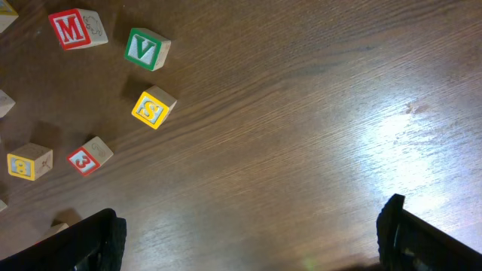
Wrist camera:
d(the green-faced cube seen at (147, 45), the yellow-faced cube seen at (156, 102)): 0.05 m
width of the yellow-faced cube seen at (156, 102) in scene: 0.03 m
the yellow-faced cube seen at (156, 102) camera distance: 0.25 m
